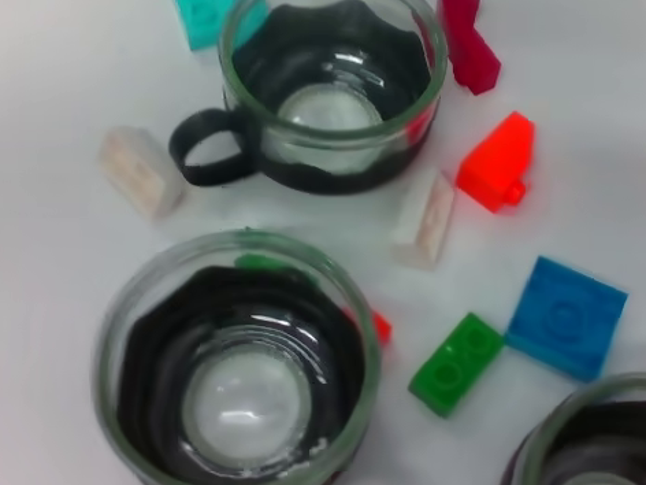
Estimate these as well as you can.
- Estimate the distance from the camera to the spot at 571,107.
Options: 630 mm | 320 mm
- 320 mm
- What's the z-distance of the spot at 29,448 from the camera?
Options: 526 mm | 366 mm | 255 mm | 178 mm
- 255 mm
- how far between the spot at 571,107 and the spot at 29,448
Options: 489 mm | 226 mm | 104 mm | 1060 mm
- 226 mm
